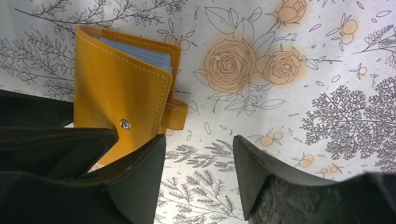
Along the tool axis, the card holder located at column 117, row 88 sits beyond the tool tip by 0.6 in.
Taken left-right from the claw, the card holder located at column 117, row 88 is located 2.1 in left.
